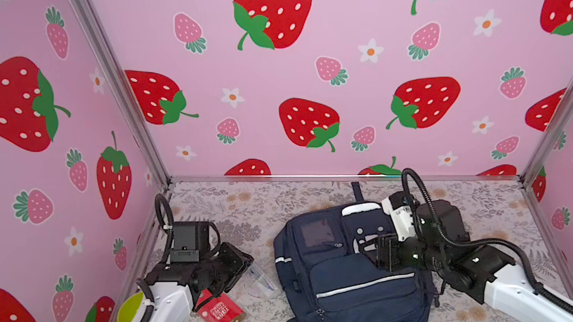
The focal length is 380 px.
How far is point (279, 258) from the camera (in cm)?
99.9
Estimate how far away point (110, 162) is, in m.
0.971
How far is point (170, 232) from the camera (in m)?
0.666
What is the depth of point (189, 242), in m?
0.664
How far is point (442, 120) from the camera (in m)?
1.120
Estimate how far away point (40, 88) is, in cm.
73.5
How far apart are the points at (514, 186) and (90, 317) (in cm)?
125.1
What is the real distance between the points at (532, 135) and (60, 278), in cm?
129.1
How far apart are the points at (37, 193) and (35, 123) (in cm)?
14.0
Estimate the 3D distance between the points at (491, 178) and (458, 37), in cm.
51.9
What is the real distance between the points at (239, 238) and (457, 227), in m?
0.667
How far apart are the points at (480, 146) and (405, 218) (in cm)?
60.5
